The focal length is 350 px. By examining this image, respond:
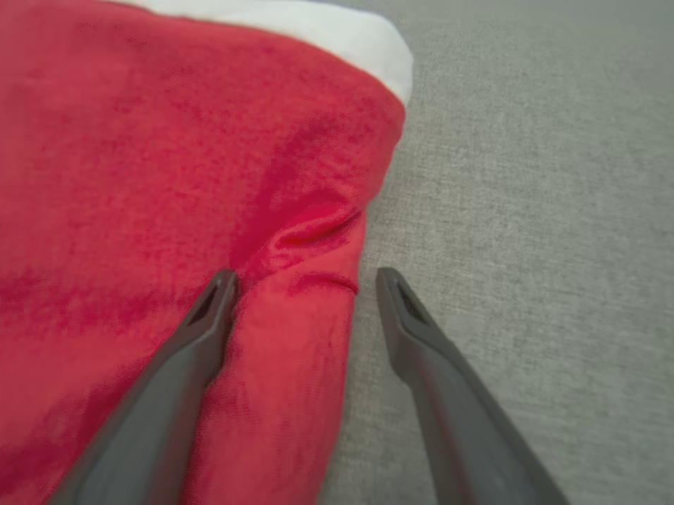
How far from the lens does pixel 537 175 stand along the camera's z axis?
140mm

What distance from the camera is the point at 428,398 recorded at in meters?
0.073

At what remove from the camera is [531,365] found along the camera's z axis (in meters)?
0.102

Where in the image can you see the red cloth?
(76,182)

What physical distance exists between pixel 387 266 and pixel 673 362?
0.275 ft

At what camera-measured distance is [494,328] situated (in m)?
0.107

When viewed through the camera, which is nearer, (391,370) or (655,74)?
(391,370)

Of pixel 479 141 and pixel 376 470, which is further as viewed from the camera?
pixel 479 141

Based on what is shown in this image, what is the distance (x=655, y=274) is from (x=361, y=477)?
113 millimetres

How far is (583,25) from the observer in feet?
0.732

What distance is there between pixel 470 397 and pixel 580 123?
14.5 centimetres

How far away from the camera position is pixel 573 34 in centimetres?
21.2

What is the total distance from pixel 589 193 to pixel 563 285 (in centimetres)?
4.4

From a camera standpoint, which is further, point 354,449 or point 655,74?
point 655,74

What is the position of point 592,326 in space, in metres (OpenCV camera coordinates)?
(0.074, 0.022, 0.109)

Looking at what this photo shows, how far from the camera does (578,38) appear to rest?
20.9cm

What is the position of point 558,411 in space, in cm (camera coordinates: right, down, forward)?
(5.8, 4.2, 9.7)

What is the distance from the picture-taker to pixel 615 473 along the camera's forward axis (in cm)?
9.1
